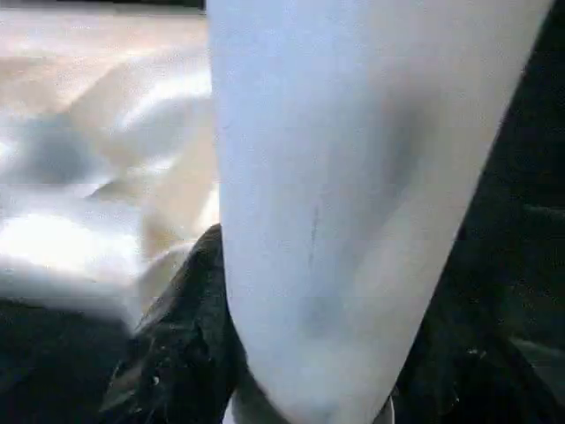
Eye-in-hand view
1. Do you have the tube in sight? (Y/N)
Y
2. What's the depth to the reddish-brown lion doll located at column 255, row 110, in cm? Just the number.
not in this picture
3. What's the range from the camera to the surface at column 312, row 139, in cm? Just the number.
4.7
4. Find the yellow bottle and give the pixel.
not in frame
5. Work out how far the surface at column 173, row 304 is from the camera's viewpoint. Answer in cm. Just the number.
6.6
